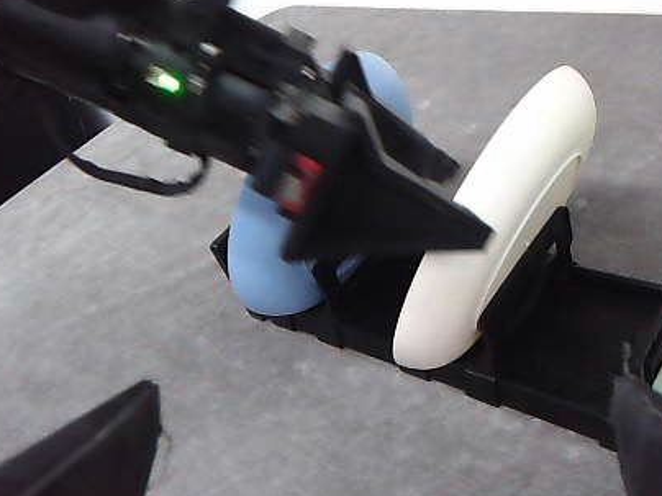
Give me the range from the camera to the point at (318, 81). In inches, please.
About 12.9 inches.

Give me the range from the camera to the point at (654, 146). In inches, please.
About 23.1 inches.

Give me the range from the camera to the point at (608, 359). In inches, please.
About 17.6 inches.

